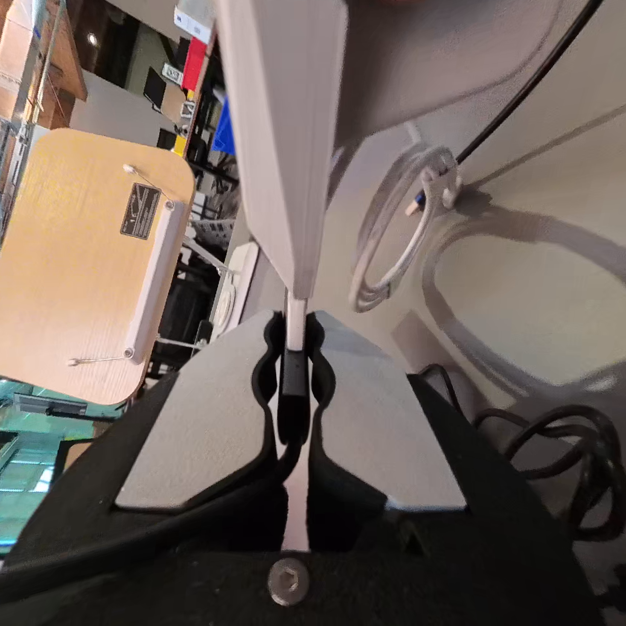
The point at (x=172, y=220) appears at a camera distance of forty-three centimetres.
The distance from the point at (x=497, y=60) to the point at (x=172, y=220) is forty-two centimetres.
In the real scene, the point at (x=532, y=306) and the point at (x=200, y=1) are separated by three hundred one centimetres, point to point.
Depth comparison of the point at (x=300, y=462) and the point at (x=497, y=60): the farther is the point at (x=300, y=462).
The point at (x=433, y=179) has a depth from the camera of eighteen centimetres.
Between the point at (x=200, y=1) and the point at (x=532, y=306), the object deeper in the scene is the point at (x=200, y=1).
